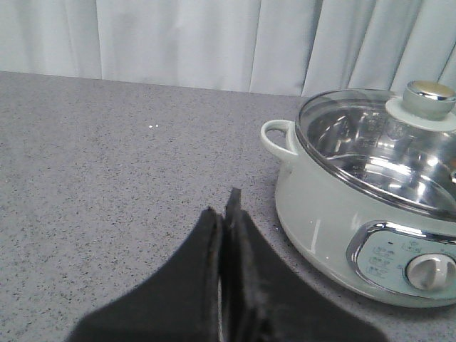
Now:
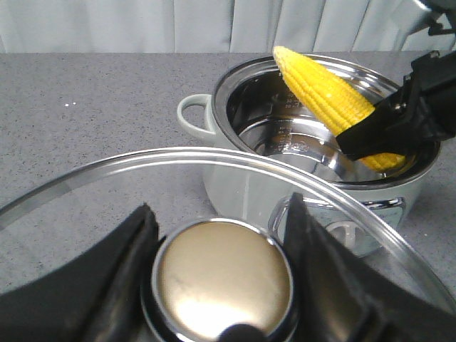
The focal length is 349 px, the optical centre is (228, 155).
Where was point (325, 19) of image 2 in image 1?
[400, 72]
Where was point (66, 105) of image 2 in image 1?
[150, 126]
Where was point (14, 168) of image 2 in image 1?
[101, 173]
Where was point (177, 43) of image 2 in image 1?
[253, 84]
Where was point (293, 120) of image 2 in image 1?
[369, 159]
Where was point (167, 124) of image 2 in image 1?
[238, 152]
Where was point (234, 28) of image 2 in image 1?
[308, 74]
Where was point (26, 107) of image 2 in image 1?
[116, 124]
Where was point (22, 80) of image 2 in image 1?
[114, 103]
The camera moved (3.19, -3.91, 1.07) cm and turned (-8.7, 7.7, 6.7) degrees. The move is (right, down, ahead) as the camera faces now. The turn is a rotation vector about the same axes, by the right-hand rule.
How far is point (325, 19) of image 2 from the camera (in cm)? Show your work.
Match in image 1: (400, 72)
Lens distortion: small
Corrected for the turn = (400, 72) rotated by (8.7, -7.7, -6.7) degrees = (339, 3)
Disparity in y = 3 - 19 = -16 px
Pixels from centre = 3 - 155 = -152 px
Depth = (focal length * move down - pixels from centre * move ahead) / disparity = (349 * (-3.91) - (-152) * 1.07) / (-16) = (-1364.59 - (-162.64)) / (-16) = -1201.95 / (-16) = 75.1 cm
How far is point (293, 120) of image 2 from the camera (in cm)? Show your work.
Match in image 1: (369, 159)
Lens distortion: small
Corrected for the turn = (369, 159) rotated by (8.7, -7.7, -6.7) degrees = (315, 93)
Disparity in y = 93 - 120 = -27 px
Pixels from centre = 93 - 155 = -62 px
Depth = (focal length * move down - pixels from centre * move ahead) / disparity = (349 * (-3.91) - (-62) * 1.07) / (-27) = (-1364.59 - (-66.34)) / (-27) = -1298.25 / (-27) = 48.1 cm
